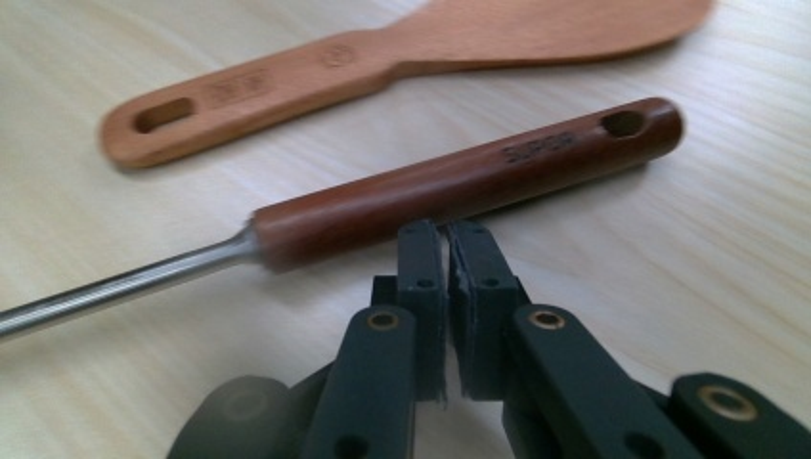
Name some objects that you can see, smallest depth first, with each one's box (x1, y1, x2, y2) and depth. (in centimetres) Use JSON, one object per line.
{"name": "brown wooden handle utensil", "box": [0, 99, 683, 339], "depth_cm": 10.2}
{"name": "wooden spatula", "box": [101, 0, 712, 166], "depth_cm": 12.7}

